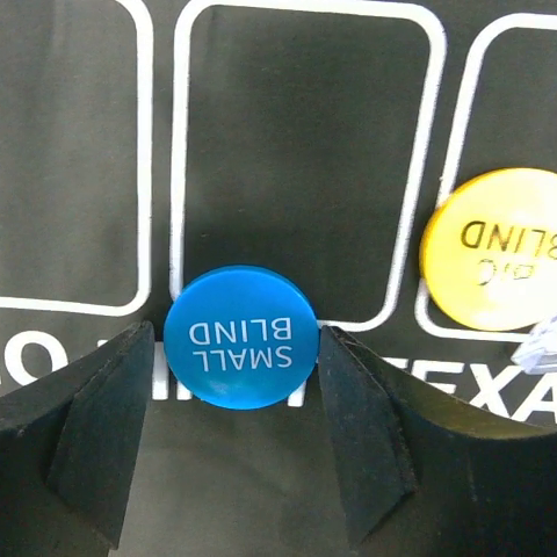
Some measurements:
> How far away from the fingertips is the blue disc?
About 0.4 inches
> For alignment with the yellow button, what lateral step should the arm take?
3.2 inches right
